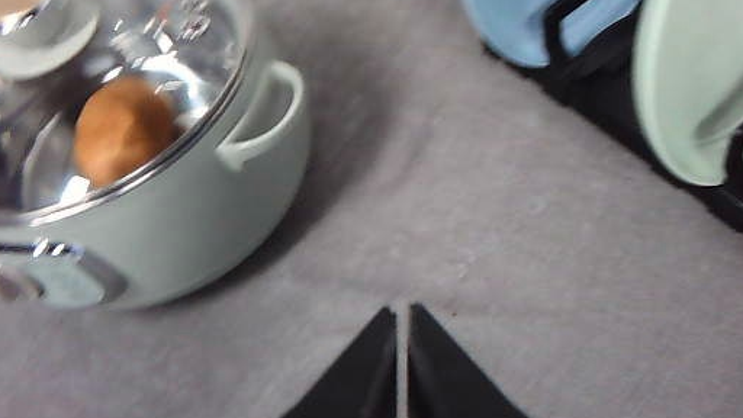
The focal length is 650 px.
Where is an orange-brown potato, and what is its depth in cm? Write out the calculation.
Position in the image: (124, 125)
Edge pixels: (74, 162), (160, 98)
Span in pixels = √((160 - 74)² + (162 - 98)²) = 107 px
Actual span ≈ 7.2 cm
Distance = focal length · actual span / span in pixels = 650 · 7.2 / 107 = 43.7 cm
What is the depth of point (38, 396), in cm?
44.7
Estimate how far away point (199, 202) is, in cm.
39.4
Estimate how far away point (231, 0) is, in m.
0.447
